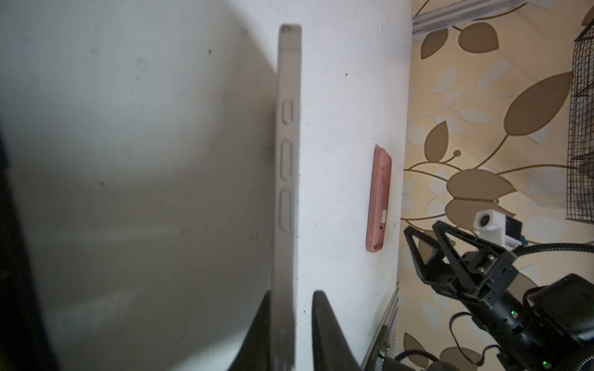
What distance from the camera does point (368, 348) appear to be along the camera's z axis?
1.137 ft

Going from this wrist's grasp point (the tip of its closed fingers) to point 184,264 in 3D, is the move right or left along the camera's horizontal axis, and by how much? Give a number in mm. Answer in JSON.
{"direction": "left", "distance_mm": 45}

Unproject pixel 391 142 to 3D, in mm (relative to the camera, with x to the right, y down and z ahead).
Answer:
(192, -83, 420)

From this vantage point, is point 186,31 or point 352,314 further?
point 352,314

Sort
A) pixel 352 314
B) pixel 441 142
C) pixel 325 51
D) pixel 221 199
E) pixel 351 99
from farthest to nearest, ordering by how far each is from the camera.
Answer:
pixel 441 142 > pixel 352 314 > pixel 351 99 > pixel 325 51 > pixel 221 199

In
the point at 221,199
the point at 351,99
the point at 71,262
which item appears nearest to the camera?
the point at 71,262

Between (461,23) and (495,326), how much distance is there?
70.3 cm

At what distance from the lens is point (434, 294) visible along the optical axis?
59.1cm

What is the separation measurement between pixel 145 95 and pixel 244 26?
0.058m

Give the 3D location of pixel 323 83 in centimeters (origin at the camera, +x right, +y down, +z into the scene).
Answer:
(2.2, -7.8, 16.8)

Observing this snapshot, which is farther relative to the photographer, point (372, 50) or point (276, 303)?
point (372, 50)

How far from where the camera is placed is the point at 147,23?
66mm

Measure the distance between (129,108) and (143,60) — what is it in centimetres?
1.5

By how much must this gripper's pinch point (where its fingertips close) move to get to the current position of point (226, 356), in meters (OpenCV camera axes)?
(-0.034, 0.029, 0.010)

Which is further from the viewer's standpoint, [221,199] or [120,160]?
[221,199]

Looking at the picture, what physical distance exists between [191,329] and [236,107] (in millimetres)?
93

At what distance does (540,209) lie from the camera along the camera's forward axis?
19.08 inches

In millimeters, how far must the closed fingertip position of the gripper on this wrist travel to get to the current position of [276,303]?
35

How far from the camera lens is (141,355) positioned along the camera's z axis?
0.073 metres

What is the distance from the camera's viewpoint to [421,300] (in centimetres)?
60.9

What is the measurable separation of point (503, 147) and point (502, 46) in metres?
0.244

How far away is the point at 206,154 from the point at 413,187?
26.46 inches

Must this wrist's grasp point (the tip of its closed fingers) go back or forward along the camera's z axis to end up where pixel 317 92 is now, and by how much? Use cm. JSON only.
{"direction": "forward", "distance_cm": 6.7}

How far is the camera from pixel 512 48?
1.717ft

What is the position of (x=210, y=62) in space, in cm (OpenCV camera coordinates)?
(-3.5, -4.7, 8.5)

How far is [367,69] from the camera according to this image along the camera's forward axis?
0.856 ft

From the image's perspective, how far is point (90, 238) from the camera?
6.0 cm
